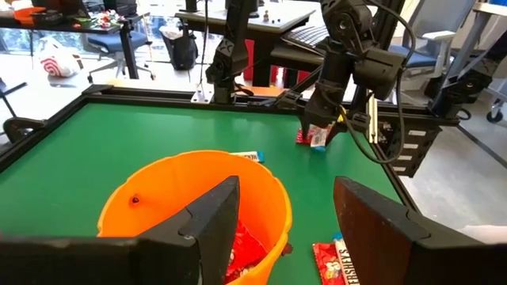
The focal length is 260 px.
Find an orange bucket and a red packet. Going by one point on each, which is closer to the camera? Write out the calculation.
Orange bucket: pixel (169, 182), depth ≈ 30.8 cm
Red packet: pixel (325, 249), depth ≈ 35.5 cm
Compare the depths: 30.8 < 35.5
Closer: orange bucket
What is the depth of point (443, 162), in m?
1.916
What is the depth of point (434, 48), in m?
2.281
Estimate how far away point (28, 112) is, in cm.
215.6
